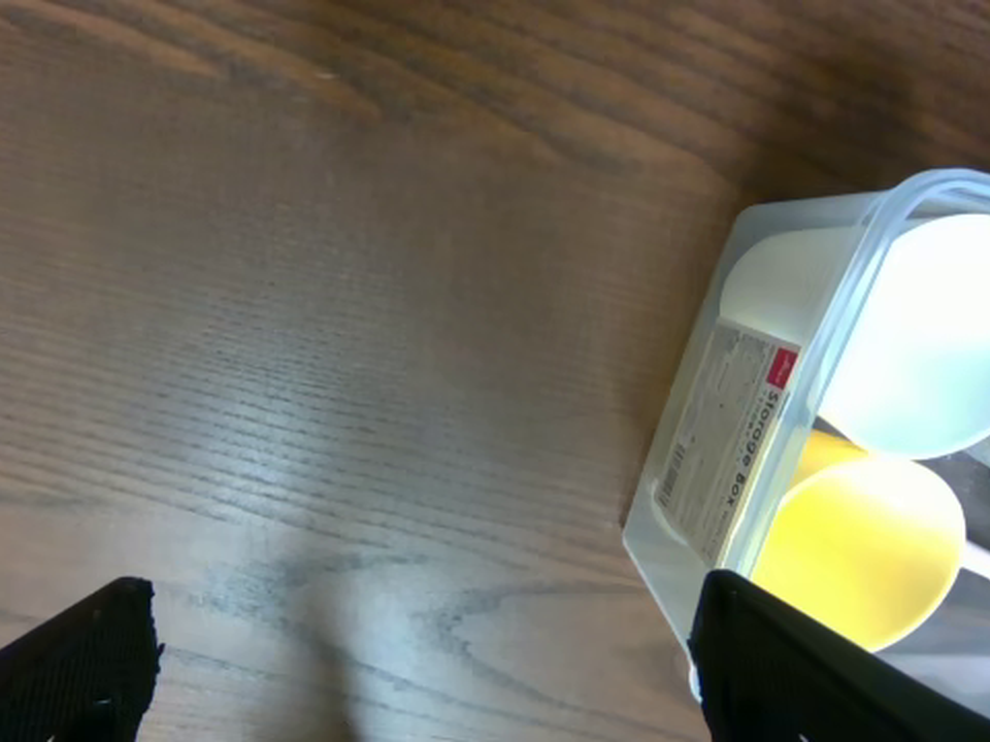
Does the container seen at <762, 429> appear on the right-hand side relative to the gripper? yes
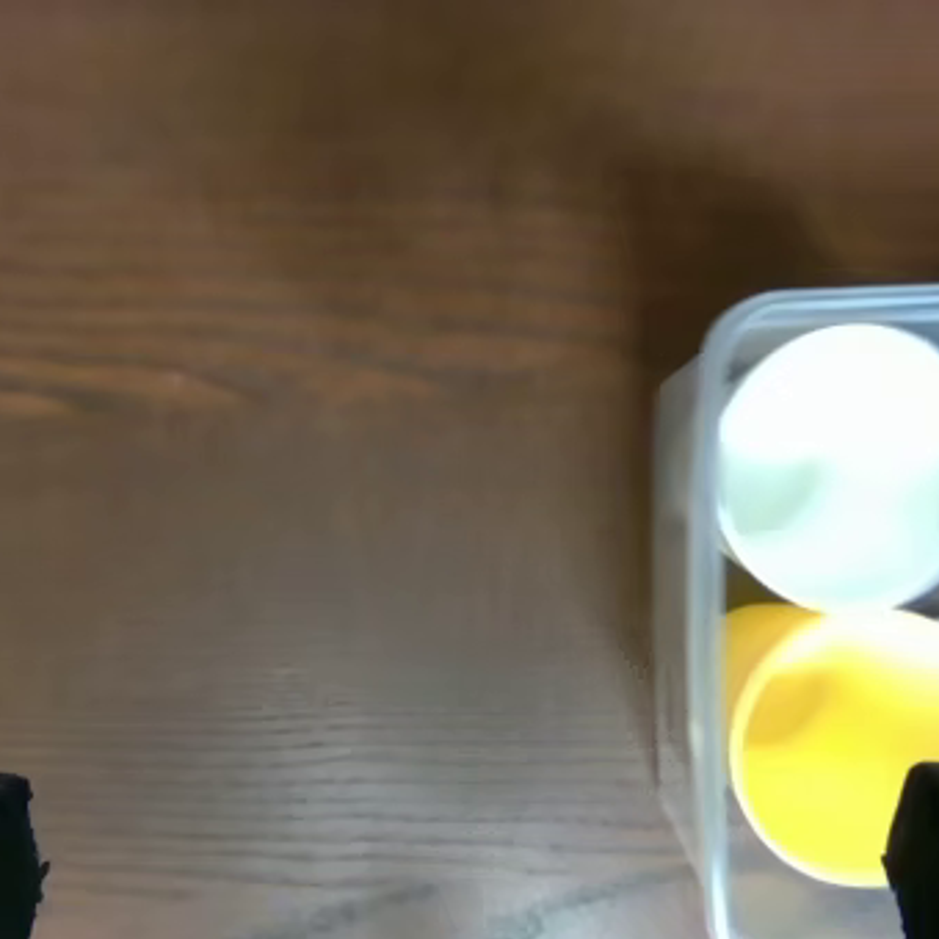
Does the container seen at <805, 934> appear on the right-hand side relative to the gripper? yes
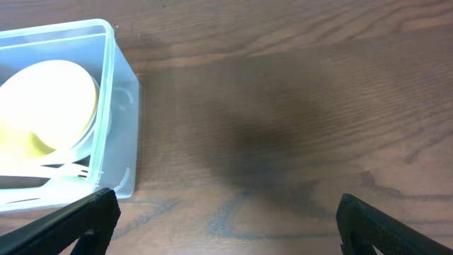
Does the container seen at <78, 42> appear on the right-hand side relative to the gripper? no
